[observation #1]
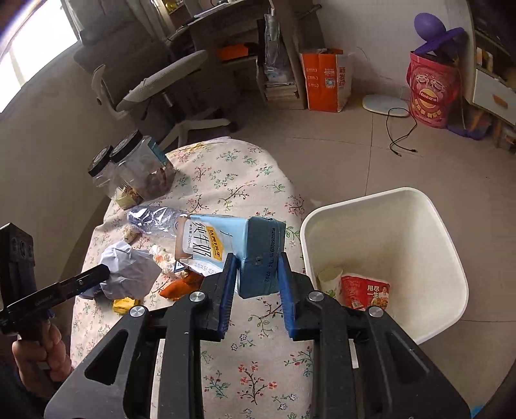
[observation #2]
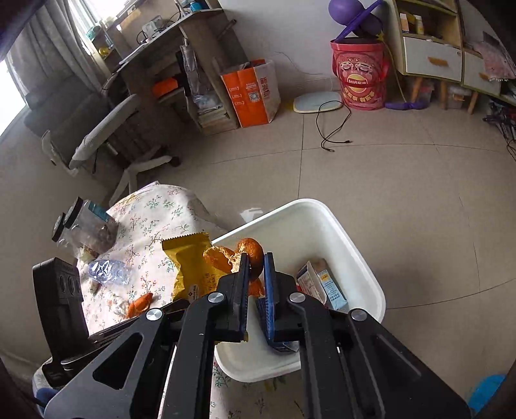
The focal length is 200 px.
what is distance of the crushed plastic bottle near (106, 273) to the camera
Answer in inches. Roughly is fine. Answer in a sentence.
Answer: It's 13 inches away.
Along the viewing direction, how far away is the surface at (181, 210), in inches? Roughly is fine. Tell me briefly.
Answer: Maybe 17 inches.
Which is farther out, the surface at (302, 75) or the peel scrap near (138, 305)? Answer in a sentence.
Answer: My answer is the surface at (302, 75).
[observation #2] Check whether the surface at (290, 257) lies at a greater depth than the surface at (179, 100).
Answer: no
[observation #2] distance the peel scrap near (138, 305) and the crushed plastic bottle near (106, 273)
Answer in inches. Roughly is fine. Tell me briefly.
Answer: Best guess: 5 inches.
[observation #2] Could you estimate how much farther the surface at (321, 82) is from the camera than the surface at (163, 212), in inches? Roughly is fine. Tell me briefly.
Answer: 20 inches farther.
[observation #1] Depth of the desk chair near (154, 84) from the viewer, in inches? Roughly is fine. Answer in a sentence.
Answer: Its depth is about 24 inches.
